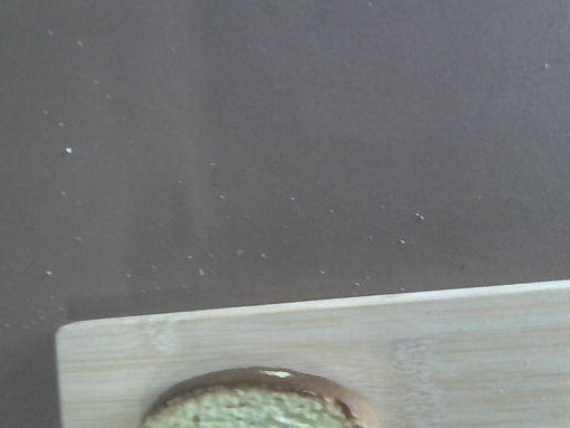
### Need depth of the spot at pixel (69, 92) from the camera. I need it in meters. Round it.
Its depth is about 0.26 meters.

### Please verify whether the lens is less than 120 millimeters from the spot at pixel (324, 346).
no

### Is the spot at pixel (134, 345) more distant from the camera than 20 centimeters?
yes

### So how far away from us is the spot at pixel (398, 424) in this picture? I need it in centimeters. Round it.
23 centimeters, roughly.

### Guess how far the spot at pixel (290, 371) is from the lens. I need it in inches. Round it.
Roughly 9 inches.

